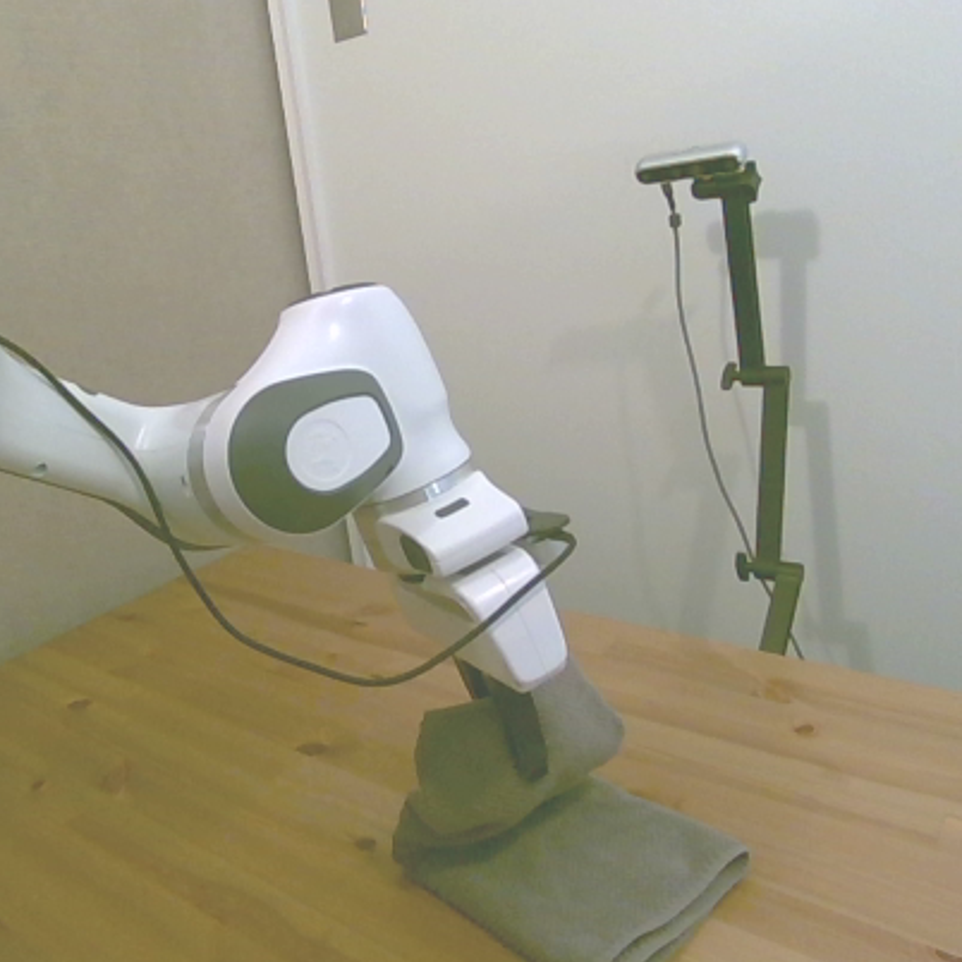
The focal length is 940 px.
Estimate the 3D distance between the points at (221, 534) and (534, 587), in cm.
18.6
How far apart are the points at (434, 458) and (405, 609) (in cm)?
17.1
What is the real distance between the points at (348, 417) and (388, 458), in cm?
3.6
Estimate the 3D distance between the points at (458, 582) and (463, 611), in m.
0.050
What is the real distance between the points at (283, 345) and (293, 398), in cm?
5.2
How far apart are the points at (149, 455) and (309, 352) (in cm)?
12.4
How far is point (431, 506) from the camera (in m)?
0.571
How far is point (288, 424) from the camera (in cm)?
50.2
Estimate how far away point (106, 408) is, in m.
0.574
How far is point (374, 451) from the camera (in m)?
0.530
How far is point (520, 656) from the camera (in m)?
0.531
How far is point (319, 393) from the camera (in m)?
0.515
